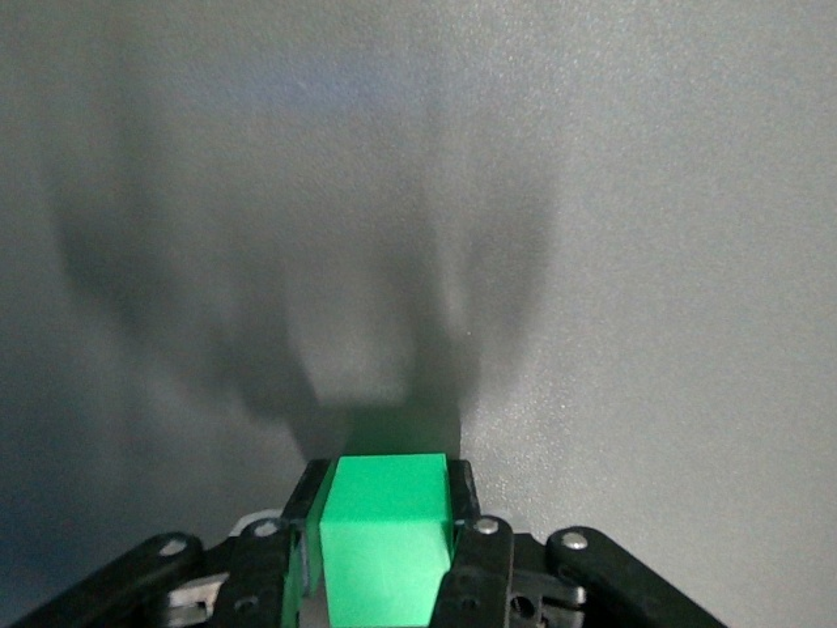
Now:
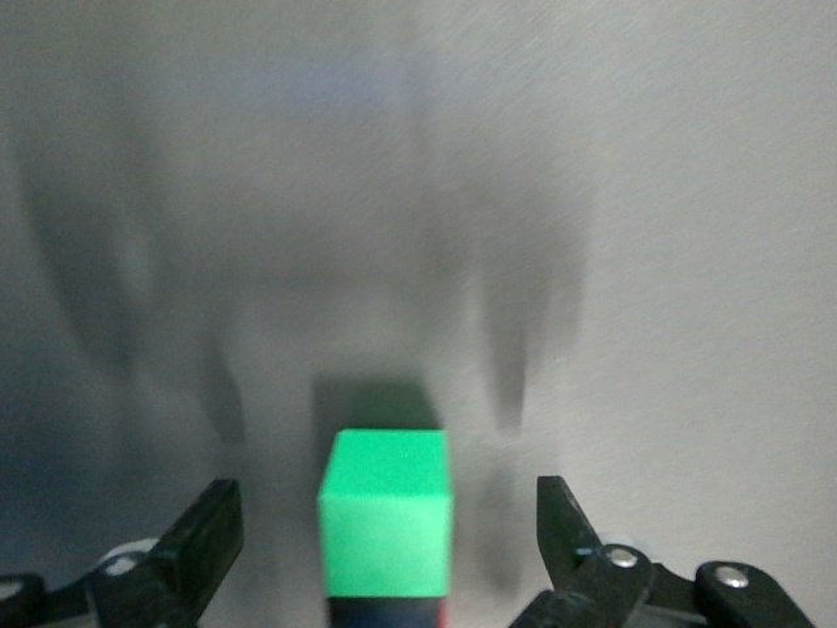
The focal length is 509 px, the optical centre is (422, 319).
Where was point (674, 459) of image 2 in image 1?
[686, 503]
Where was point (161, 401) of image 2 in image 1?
[167, 441]
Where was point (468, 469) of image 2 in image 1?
hidden
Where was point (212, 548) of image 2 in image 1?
on the gripper
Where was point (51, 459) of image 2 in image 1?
[58, 498]
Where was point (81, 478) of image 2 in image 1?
[88, 516]
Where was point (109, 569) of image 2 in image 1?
on the gripper
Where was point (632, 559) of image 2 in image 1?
on the gripper
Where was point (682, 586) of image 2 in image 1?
on the gripper
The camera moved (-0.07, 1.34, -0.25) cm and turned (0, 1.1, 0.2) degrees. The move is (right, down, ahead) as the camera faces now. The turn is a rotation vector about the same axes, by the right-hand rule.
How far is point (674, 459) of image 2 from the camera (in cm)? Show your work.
Match in image 1: (686, 503)
Lens distortion: small
Corrected for the turn = (686, 503) rotated by (0, -1.1, -0.2) degrees = (674, 500)
Parallax in y = 500 - 459 = 41 px
Pixels from centre = 500 - 319 = 181 px
Depth = (focal length · move down - pixels from centre · move ahead) / parallax = (509 · 1.34 - 181 · (-0.25)) / 41 = (682.06 - (-45.25)) / 41 = 727.31 / 41 = 17.7 cm
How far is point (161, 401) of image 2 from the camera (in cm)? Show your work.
Match in image 1: (167, 441)
Lens distortion: small
Corrected for the turn = (167, 441) rotated by (0, -1.1, -0.2) degrees = (155, 443)
Parallax in y = 443 - 401 = 42 px
Pixels from centre = 443 - 319 = 124 px
Depth = (focal length · move down - pixels from centre · move ahead) / parallax = (509 · 1.34 - 124 · (-0.25)) / 42 = (682.06 - (-31)) / 42 = 713.06 / 42 = 17.0 cm
